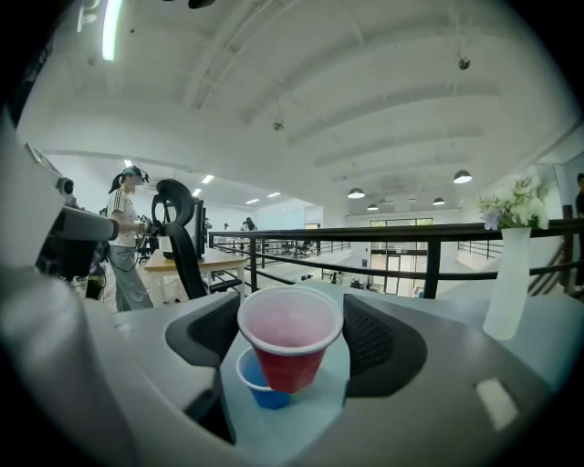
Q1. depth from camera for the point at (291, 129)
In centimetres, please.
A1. 318.5

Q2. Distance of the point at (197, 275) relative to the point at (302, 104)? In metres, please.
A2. 3.534

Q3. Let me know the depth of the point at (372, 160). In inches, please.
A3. 165.1

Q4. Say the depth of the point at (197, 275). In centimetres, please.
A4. 31.7

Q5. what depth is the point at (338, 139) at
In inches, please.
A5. 137.7

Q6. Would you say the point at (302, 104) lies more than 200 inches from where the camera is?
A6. no

